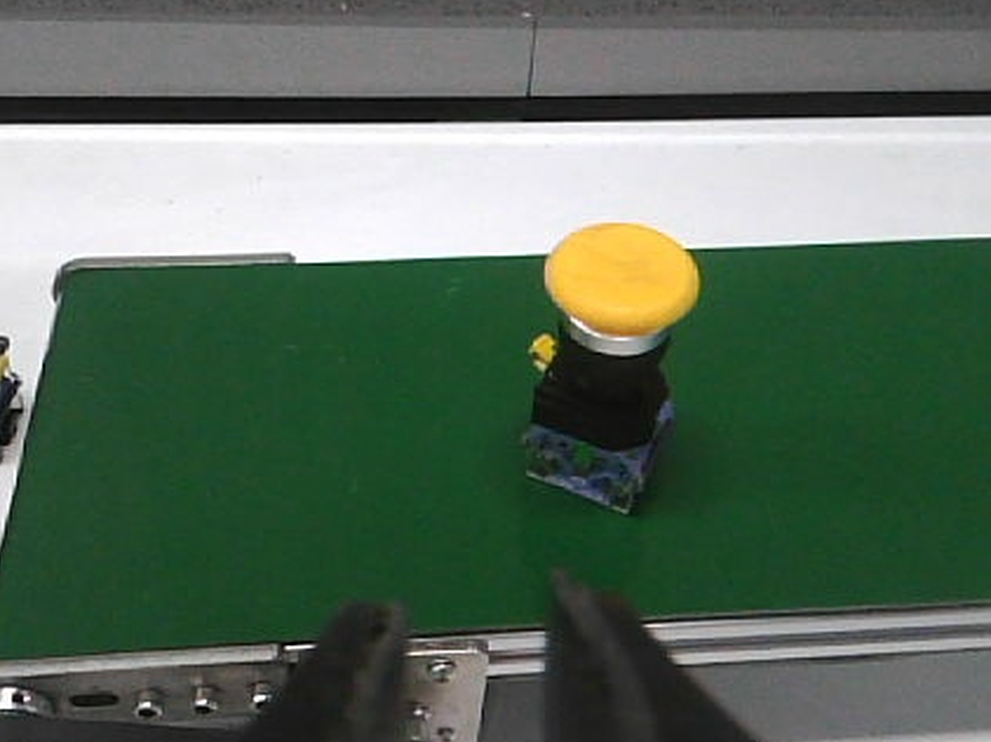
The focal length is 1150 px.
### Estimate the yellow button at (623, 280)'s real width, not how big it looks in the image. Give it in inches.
1.5 in

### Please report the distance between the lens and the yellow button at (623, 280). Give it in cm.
28.2 cm

